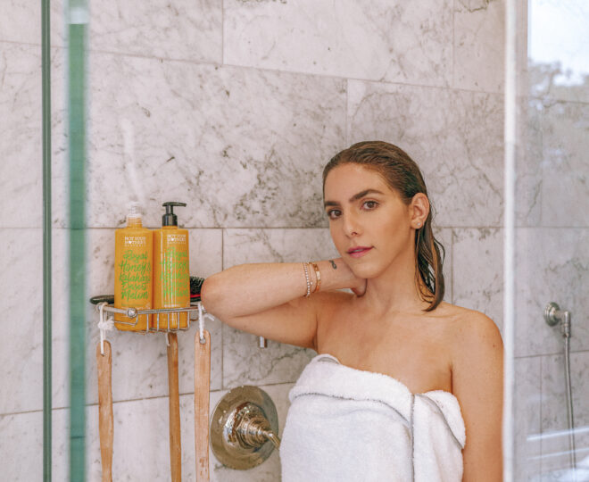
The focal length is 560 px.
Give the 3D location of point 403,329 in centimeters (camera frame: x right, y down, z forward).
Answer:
(23, 18, 116)

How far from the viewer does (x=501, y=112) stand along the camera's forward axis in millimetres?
547

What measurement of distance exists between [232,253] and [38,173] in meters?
0.64

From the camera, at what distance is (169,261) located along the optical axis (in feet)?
3.71

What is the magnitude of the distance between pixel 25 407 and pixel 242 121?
0.78 m

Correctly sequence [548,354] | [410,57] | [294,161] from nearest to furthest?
[548,354] < [410,57] < [294,161]

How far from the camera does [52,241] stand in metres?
0.66

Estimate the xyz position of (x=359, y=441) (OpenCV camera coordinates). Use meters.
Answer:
(0.12, 0.38, 1.06)

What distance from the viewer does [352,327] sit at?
4.09 ft

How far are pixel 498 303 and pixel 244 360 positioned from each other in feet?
2.31

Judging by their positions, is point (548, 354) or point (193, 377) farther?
point (193, 377)

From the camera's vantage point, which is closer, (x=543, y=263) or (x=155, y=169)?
(x=543, y=263)

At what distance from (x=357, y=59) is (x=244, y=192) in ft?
1.30

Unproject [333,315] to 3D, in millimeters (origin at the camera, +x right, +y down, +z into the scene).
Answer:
(91, 174, 1312)

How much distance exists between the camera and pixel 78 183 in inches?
23.5

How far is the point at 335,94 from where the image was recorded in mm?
1329

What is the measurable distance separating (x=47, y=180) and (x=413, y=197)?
71 centimetres

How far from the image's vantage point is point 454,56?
973 mm

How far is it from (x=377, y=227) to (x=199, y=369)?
47 centimetres

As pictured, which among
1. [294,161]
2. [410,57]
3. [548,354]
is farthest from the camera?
[294,161]

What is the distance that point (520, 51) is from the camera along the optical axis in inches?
16.6

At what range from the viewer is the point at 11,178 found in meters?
0.71

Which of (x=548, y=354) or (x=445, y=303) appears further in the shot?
(x=445, y=303)
